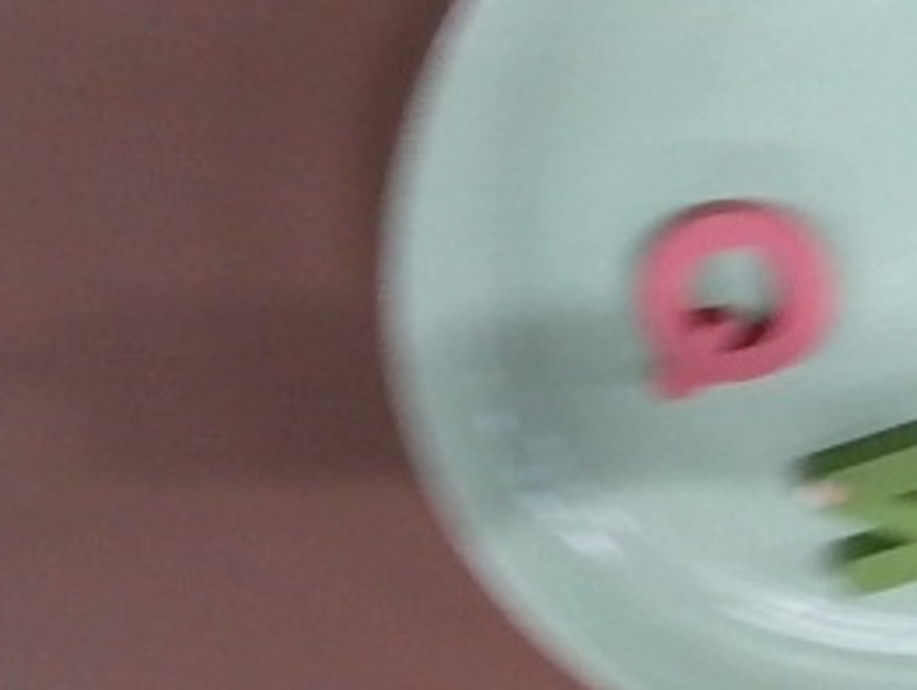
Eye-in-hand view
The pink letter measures 3 centimetres across.
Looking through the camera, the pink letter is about 24 centimetres away.
